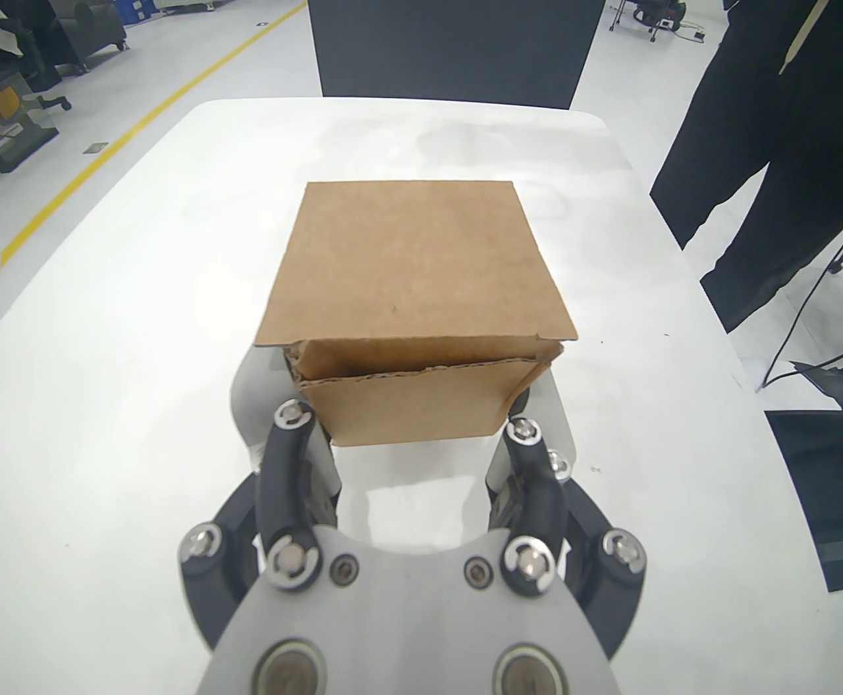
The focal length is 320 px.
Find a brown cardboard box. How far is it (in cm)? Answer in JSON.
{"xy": [413, 310], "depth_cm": 8.6}
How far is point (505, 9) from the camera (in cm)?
70.7
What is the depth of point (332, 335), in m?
0.081
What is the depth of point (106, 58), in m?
2.726
